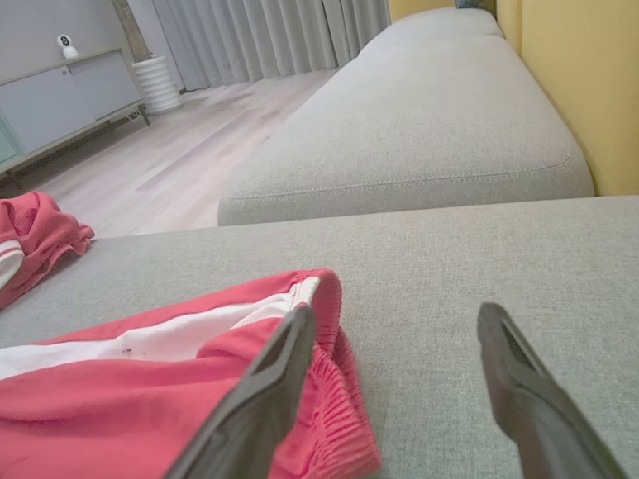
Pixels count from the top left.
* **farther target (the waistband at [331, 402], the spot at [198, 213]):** the spot at [198, 213]
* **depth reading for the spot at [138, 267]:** 41.8 cm
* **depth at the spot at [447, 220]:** 35.5 cm
